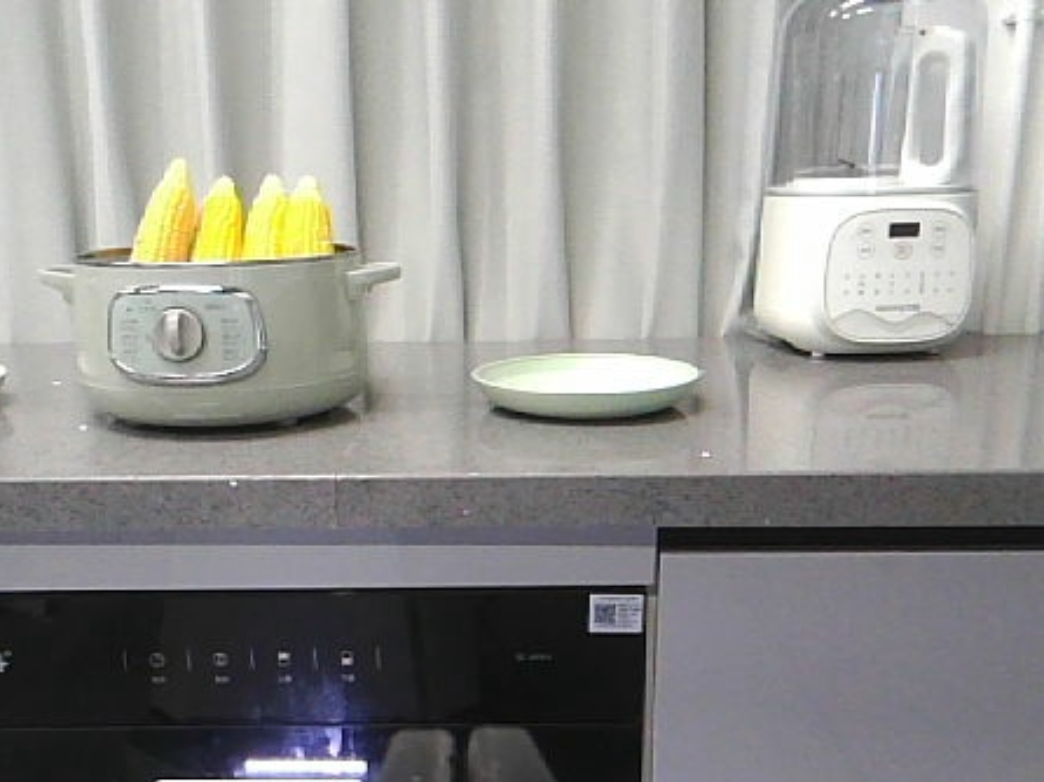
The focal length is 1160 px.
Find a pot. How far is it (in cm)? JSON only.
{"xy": [186, 340], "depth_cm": 87.9}
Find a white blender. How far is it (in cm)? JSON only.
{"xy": [871, 209], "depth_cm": 114.9}
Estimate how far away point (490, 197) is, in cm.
138.0
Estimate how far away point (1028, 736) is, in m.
0.863
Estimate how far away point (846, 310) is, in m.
1.186
